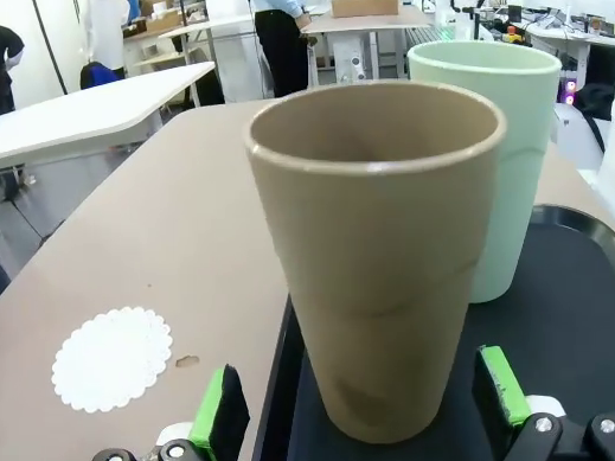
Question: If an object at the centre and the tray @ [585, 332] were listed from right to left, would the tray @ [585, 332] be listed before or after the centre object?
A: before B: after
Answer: A

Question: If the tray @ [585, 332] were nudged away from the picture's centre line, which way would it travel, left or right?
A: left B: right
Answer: B

